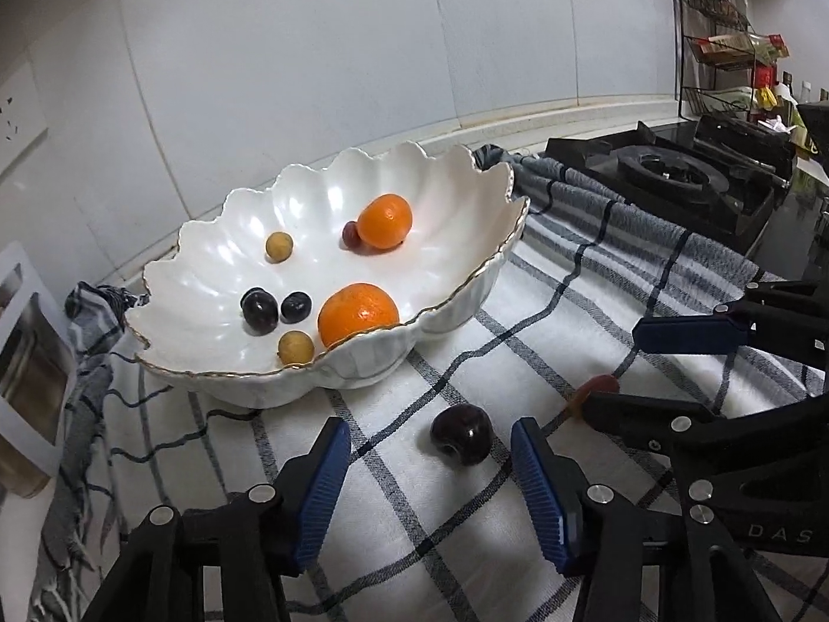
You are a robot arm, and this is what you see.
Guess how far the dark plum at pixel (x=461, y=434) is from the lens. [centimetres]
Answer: Depth: 15.3 cm.
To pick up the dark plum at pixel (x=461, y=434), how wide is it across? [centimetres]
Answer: Something like 2.9 cm.
